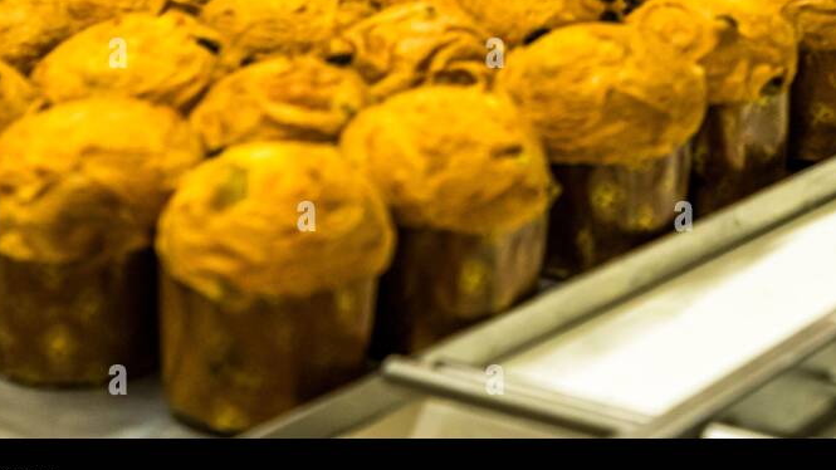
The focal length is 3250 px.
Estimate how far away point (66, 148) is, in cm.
115.2
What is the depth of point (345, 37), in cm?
124.1
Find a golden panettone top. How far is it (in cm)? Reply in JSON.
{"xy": [274, 224], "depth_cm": 112.6}
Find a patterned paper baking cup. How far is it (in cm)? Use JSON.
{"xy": [259, 351], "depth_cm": 113.6}
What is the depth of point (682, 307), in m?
1.21
